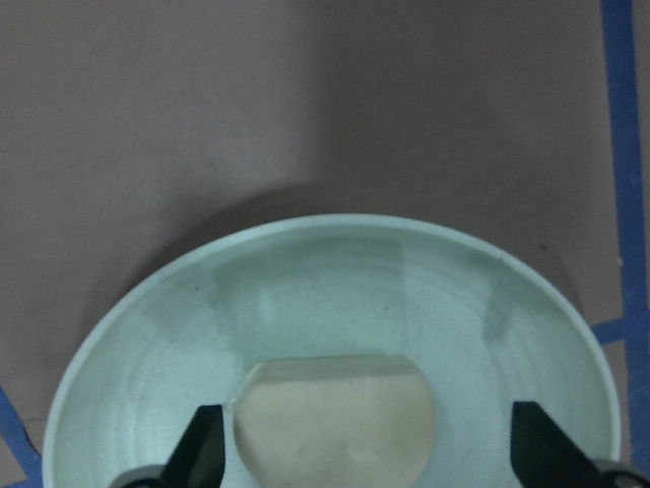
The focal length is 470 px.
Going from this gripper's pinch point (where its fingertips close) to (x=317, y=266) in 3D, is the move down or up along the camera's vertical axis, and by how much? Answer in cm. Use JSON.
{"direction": "up", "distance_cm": 5.0}

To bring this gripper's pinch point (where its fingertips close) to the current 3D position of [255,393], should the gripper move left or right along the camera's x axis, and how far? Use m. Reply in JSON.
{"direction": "left", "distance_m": 0.034}

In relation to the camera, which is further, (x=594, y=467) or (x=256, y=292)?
(x=256, y=292)

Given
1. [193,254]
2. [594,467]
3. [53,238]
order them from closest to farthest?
1. [594,467]
2. [193,254]
3. [53,238]

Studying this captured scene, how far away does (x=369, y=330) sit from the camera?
171mm

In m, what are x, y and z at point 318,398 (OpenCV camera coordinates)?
(-0.003, 0.045, 0.137)

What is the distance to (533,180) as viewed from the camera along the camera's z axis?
0.533ft

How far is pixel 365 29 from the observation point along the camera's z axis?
0.14 meters

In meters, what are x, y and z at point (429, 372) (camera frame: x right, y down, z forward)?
(0.038, 0.049, 0.178)

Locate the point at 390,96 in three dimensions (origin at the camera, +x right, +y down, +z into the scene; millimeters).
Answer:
(20, -47, 151)

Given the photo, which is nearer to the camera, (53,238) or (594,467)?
(594,467)

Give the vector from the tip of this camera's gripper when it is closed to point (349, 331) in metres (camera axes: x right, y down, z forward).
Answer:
(-0.004, -0.026, 0.011)

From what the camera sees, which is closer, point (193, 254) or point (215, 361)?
point (193, 254)

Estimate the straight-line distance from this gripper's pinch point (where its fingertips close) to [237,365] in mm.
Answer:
49

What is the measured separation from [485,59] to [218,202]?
0.10 meters

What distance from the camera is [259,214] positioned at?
0.522 feet

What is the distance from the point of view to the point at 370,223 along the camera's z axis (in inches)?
5.31

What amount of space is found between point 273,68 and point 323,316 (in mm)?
85

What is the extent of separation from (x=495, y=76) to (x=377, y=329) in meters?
0.10

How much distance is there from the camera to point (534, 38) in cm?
14.9

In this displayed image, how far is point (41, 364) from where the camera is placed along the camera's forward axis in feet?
0.56

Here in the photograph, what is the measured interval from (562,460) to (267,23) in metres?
0.14

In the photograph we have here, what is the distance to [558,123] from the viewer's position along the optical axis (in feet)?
0.52

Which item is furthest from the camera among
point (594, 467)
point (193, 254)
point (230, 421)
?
point (230, 421)

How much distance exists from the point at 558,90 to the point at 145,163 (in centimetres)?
13.7

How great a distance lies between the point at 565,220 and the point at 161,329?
146 millimetres

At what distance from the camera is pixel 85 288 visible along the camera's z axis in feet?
0.53
